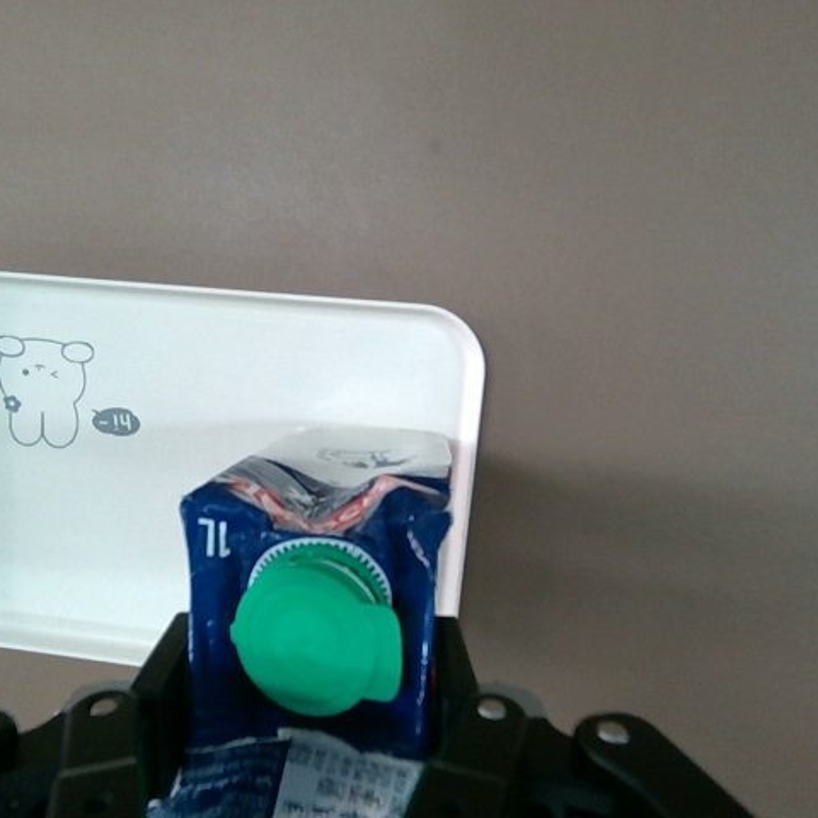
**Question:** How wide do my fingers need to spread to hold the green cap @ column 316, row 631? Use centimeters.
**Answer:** Around 3.0 cm across.

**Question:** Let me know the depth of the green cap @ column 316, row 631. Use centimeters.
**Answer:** I'd estimate 12.2 cm.

